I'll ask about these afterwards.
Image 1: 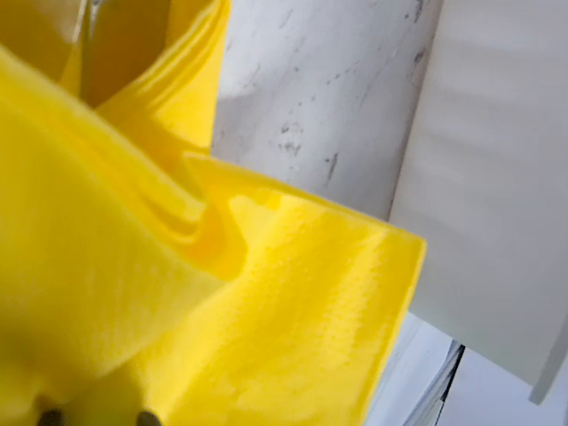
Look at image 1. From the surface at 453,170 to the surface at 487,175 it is 0.4 inches.
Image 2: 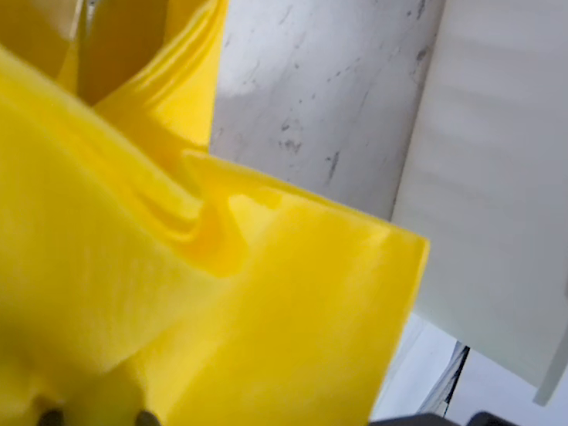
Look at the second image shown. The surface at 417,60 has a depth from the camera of 8.3 inches.
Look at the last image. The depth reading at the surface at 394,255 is 4.5 inches.
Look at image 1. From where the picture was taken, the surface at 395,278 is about 4.7 inches away.
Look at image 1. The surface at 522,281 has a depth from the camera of 8.5 inches.
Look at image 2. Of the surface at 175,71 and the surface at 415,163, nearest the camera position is the surface at 175,71.
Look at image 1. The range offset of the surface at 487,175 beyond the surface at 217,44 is 5.0 inches.
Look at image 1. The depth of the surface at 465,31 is 8.0 inches.
